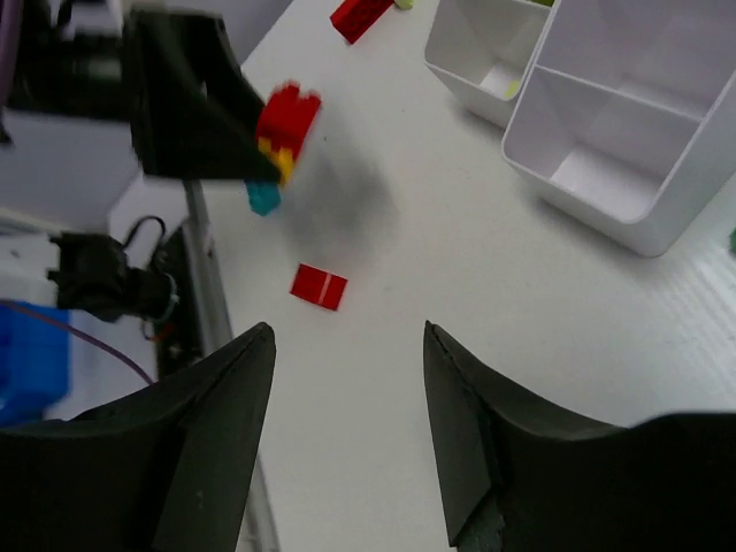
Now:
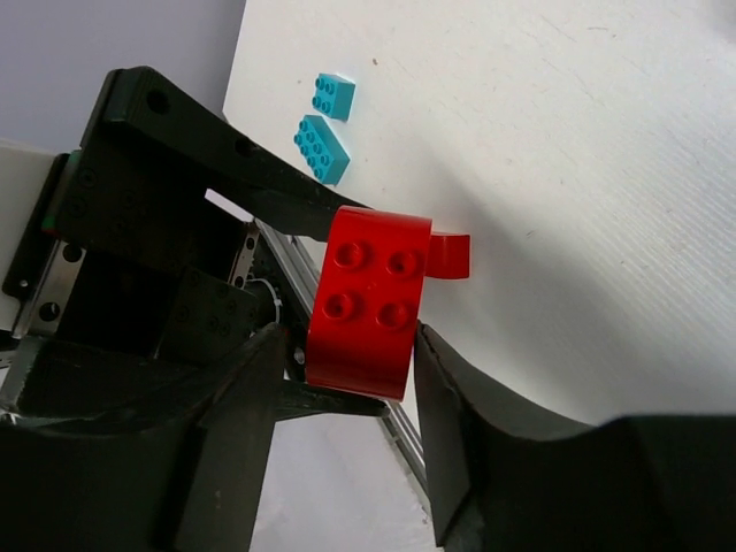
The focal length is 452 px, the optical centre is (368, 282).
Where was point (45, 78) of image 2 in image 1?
hidden
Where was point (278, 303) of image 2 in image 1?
[176, 298]
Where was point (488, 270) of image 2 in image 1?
[352, 308]
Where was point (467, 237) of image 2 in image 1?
[345, 280]
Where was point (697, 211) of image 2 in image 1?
[484, 296]
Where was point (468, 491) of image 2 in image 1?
on the gripper
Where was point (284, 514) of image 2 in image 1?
hidden
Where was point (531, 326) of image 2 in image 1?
[368, 355]
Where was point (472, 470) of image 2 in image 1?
on the gripper
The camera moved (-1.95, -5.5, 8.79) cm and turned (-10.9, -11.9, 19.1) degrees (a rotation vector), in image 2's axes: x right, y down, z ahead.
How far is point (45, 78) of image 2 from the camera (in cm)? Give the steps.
In image 1: hidden, so can't triangulate
Depth ≈ 52.1 cm
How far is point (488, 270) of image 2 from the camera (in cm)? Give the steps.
In image 1: (352, 308)
Lens distortion: small
Corrected for the turn = (352, 308) rotated by (10.9, 11.9, -19.1) degrees = (441, 211)
Parallax in y = 211 − 270 = -59 px
Pixels from centre = 211 − 282 = -71 px
Depth = (focal length × move down − pixels from centre × move ahead) ÷ parallax = (452 × (-5.5) − (-71) × 8.79) ÷ (-59) = (-2486 − (-624.09)) ÷ (-59) = -1861.91 ÷ (-59) = 31.6 cm
